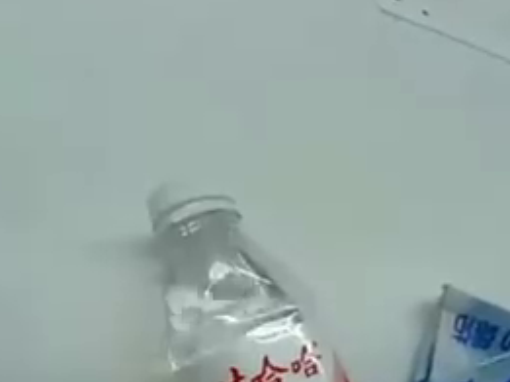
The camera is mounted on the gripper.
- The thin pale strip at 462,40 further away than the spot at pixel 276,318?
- yes
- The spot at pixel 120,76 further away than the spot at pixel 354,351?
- yes
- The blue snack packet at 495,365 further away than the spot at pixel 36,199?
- no
